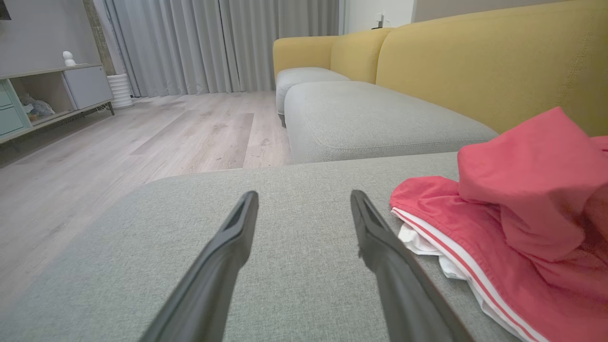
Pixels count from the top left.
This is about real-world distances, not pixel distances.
Operator: Distance, point (137, 14) to point (267, 161)?
Robot: about 3.16 meters
Operator: Can you estimate how far point (450, 283) is from point (298, 85)?
Robot: about 1.40 meters
Operator: what is distance of point (298, 85) to the camera
Robot: about 1.41 meters
Operator: camera to point (259, 146) distance pls
Robot: about 1.50 meters
Operator: Point (550, 214) and point (450, 283): which one is nearer to the camera?
Robot: point (550, 214)
Operator: Depth to point (561, 193), please.
Robot: about 0.15 meters
